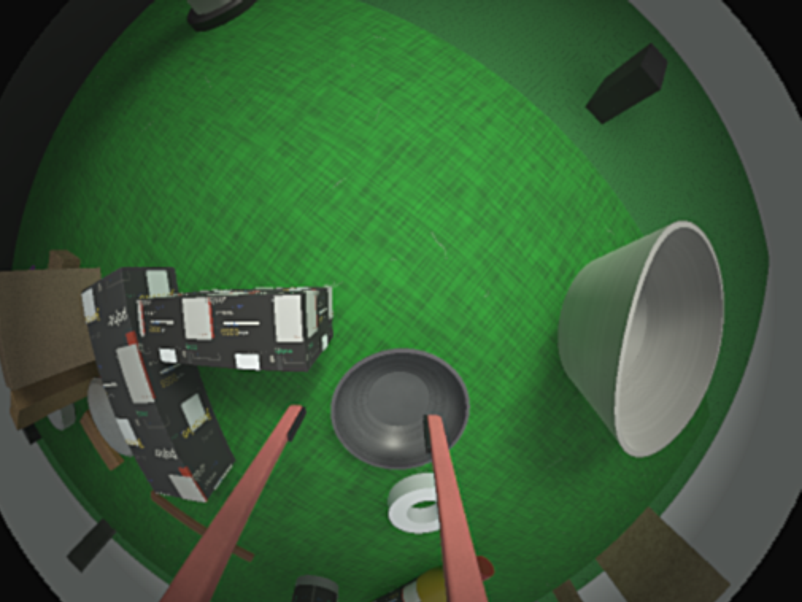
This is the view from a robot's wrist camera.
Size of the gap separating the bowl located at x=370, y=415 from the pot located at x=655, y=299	7.9 cm
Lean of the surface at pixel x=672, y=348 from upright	14 deg
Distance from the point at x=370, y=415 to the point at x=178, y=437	14.3 cm
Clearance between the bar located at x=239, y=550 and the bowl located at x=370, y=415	24.8 cm
